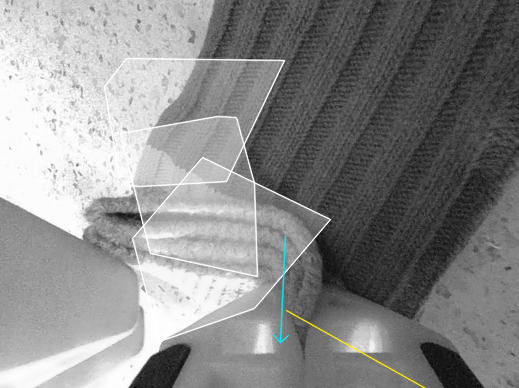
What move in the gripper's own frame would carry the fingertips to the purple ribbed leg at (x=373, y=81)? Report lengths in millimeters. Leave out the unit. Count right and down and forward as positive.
[+15, -54, +14]
